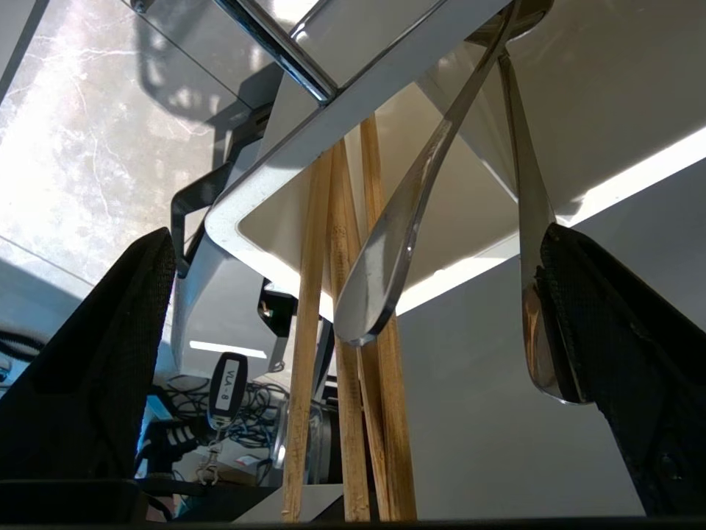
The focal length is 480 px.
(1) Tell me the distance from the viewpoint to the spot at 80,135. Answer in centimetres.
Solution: about 79 centimetres
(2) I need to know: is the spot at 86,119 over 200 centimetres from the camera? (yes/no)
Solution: no
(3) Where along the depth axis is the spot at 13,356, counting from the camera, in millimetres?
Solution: about 1247 millimetres
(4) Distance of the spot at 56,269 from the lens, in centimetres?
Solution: about 103 centimetres
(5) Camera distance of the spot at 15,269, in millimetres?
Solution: about 1031 millimetres
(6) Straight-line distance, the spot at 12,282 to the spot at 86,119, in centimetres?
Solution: about 54 centimetres
